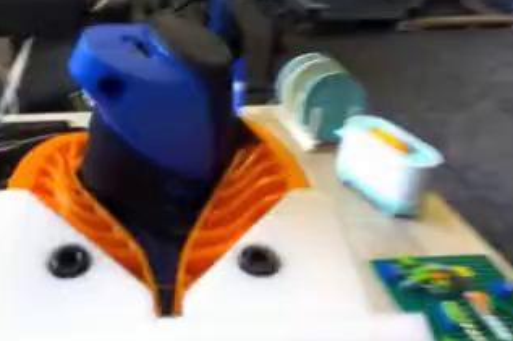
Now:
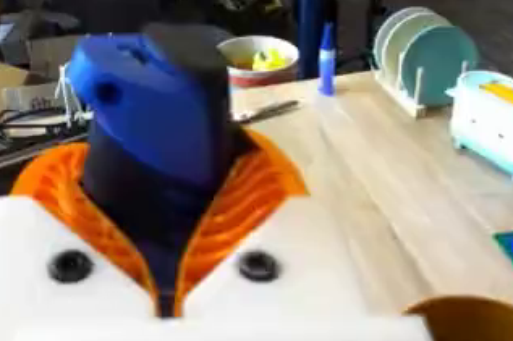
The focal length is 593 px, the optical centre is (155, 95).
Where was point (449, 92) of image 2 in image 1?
[337, 132]
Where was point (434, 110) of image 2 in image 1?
[324, 146]
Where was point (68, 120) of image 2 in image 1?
out of view
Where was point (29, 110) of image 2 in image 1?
out of view
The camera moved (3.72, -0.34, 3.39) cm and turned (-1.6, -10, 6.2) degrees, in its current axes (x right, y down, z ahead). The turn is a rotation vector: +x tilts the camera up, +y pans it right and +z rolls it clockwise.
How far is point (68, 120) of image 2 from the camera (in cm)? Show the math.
Same point in image 1: out of view, so can't triangulate
Depth by eye ≈ 85.7 cm
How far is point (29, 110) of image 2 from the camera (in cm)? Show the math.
Same point in image 1: out of view, so can't triangulate
Depth by eye ≈ 89.0 cm
